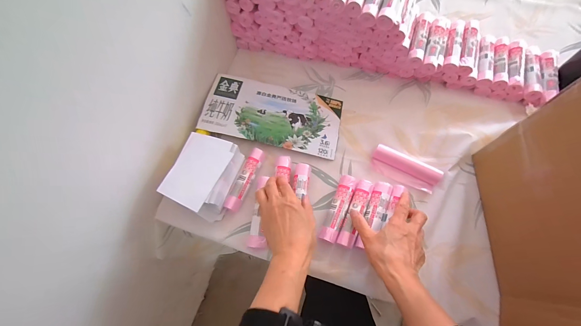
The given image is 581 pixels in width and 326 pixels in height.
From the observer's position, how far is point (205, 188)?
15.73 inches

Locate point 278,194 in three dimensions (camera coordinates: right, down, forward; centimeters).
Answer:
(-1.9, 4.7, 37.8)

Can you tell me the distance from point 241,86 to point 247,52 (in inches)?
4.38

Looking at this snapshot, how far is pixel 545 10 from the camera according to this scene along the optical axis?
603mm

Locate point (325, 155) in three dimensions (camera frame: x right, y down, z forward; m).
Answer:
(0.067, -0.014, 0.478)

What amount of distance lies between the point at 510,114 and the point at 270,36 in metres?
0.50

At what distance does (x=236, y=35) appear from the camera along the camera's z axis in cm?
55.4

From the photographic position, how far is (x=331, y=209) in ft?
1.41

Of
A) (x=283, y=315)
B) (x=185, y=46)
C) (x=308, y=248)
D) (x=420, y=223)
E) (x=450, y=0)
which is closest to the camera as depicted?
(x=283, y=315)

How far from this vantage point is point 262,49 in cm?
57.8

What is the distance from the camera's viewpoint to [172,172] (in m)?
0.41

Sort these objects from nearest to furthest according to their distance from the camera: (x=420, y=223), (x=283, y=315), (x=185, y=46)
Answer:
(x=283, y=315) < (x=420, y=223) < (x=185, y=46)

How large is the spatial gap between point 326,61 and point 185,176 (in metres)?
0.39

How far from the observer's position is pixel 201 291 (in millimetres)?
788

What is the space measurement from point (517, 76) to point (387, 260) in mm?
453

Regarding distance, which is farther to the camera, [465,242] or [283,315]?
[465,242]

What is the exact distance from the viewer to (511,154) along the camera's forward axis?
377 mm

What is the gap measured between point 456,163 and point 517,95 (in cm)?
20.0

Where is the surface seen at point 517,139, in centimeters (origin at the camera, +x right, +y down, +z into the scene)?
(33.2, -3.4, 37.0)

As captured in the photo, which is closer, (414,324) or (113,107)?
(414,324)

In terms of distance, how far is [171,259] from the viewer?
21.74 inches

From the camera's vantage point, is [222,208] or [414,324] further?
[222,208]

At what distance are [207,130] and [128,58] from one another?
16.4cm
